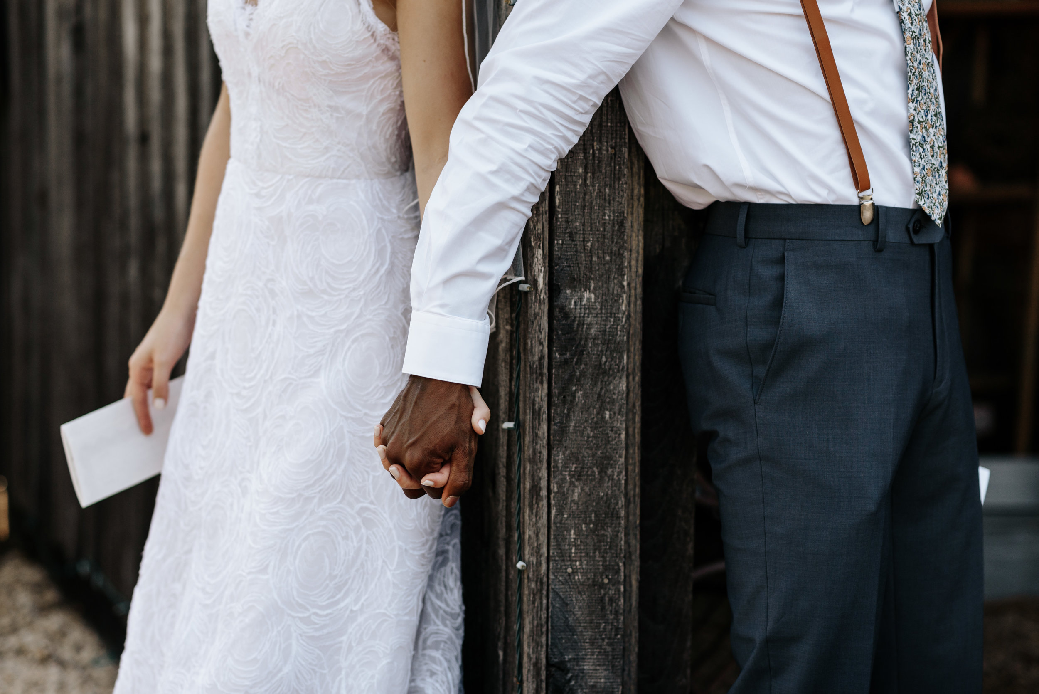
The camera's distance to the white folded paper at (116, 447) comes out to 183 cm.
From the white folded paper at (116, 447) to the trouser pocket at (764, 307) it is 97 cm.
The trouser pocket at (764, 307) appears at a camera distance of 151 cm.
